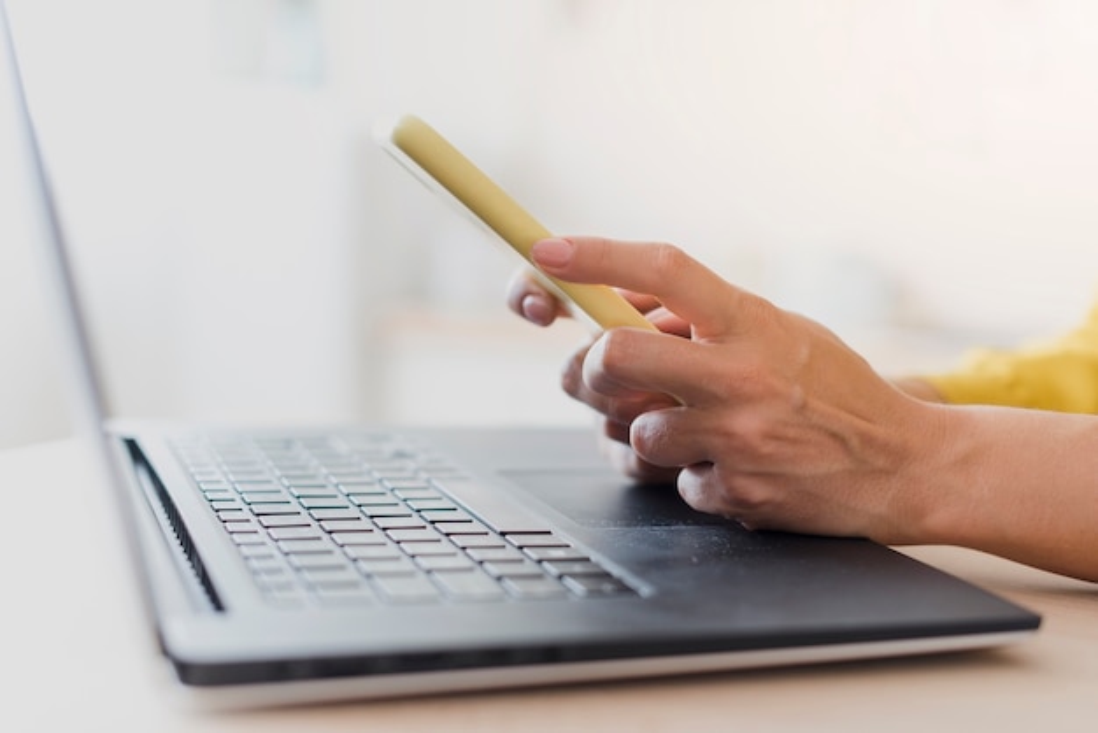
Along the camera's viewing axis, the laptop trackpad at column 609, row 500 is 36.2 inches out.
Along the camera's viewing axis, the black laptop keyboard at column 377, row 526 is 31.1 inches out.
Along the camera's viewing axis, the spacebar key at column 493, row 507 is 33.6 inches out.
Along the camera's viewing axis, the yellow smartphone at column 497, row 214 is 32.6 inches out.
